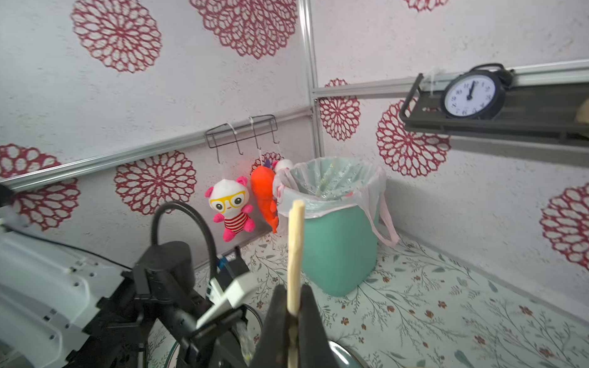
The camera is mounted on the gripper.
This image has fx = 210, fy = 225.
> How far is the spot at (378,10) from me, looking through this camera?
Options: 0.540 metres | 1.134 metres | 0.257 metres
0.540 metres
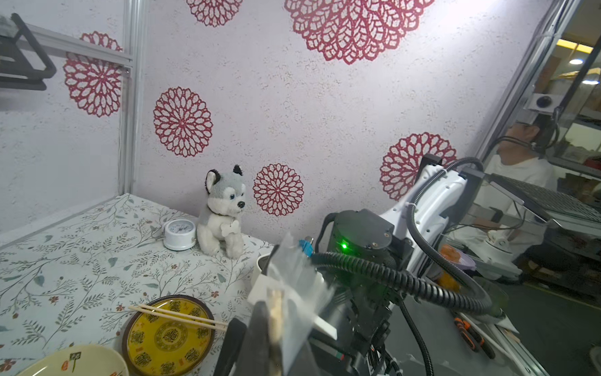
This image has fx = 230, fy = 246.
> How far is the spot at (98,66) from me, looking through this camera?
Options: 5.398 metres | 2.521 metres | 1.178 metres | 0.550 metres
0.550 metres
